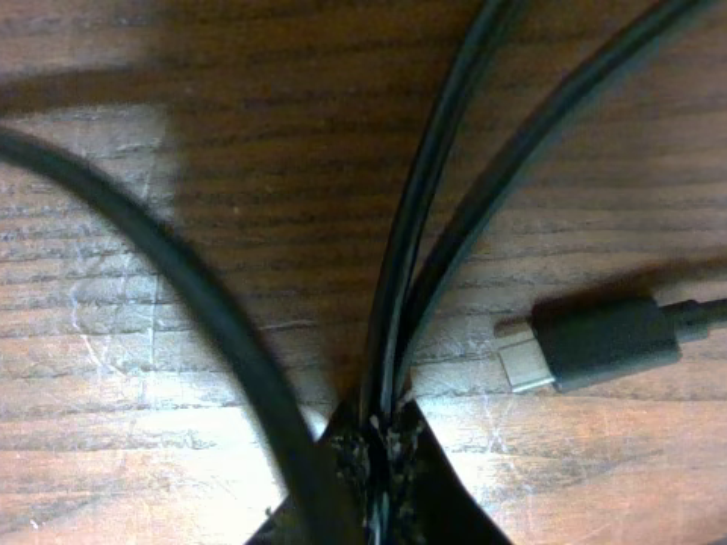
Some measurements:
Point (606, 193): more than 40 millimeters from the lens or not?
yes
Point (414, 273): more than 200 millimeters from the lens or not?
no
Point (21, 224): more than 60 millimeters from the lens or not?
yes
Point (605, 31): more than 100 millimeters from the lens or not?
no
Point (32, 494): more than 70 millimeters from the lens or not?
yes
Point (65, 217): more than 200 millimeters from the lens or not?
no
